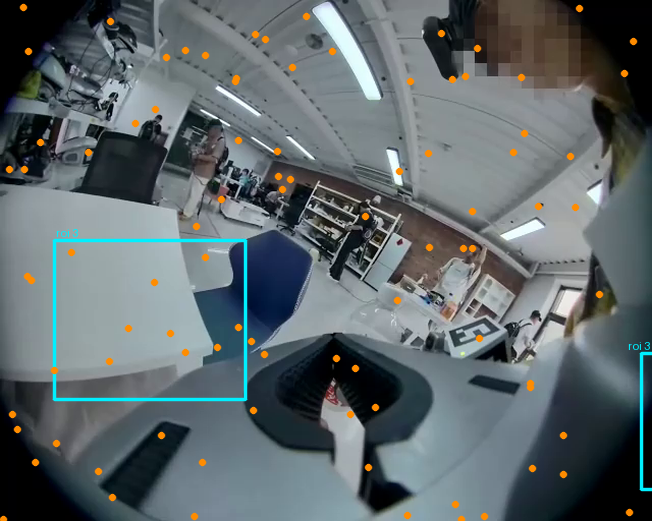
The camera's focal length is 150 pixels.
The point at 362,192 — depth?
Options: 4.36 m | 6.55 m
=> 4.36 m
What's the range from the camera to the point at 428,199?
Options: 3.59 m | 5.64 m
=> 3.59 m
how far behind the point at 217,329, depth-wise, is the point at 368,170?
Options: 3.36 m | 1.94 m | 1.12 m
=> 3.36 m
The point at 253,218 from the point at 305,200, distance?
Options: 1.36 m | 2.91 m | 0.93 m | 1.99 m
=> 1.99 m
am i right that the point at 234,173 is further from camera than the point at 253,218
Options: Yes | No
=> Yes
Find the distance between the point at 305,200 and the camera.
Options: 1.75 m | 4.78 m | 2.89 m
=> 4.78 m
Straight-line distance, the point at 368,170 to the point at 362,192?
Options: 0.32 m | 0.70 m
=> 0.70 m
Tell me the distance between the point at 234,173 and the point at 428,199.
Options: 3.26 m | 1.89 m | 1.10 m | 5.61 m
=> 5.61 m
